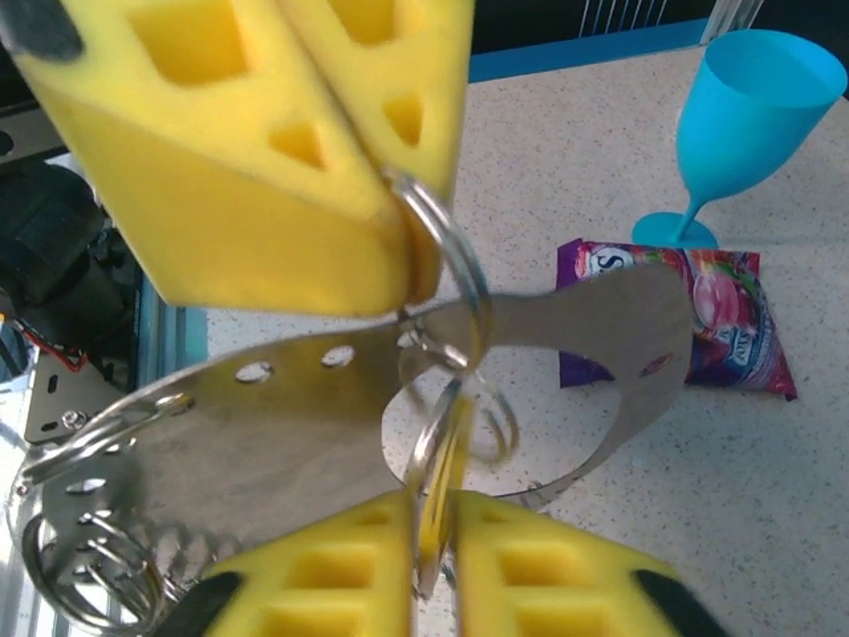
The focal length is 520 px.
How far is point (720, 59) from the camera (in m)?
0.345
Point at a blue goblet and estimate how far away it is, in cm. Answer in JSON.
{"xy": [764, 86], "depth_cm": 35.4}
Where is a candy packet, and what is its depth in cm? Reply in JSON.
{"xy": [738, 352], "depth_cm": 36.7}
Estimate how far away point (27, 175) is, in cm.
31.2
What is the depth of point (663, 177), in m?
0.510
